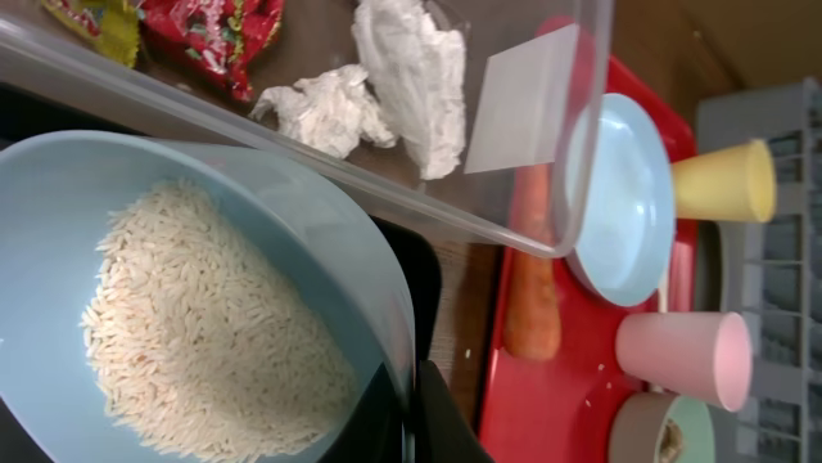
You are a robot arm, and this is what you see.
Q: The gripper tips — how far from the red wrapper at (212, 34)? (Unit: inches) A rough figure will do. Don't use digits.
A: seven inches
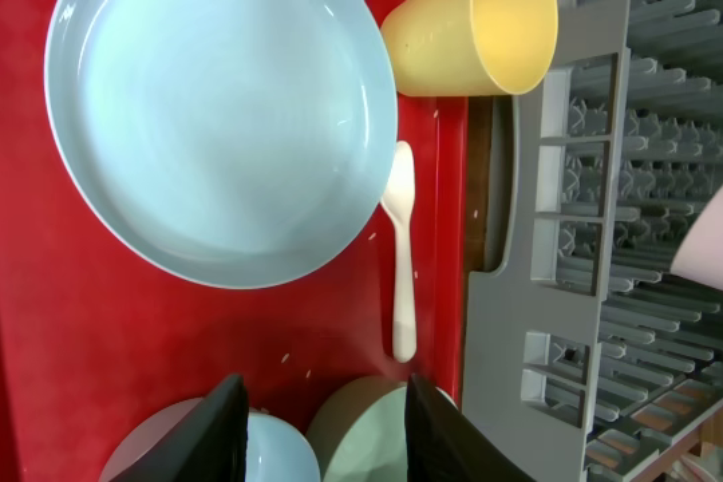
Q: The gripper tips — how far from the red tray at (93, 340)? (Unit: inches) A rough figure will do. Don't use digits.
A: six inches
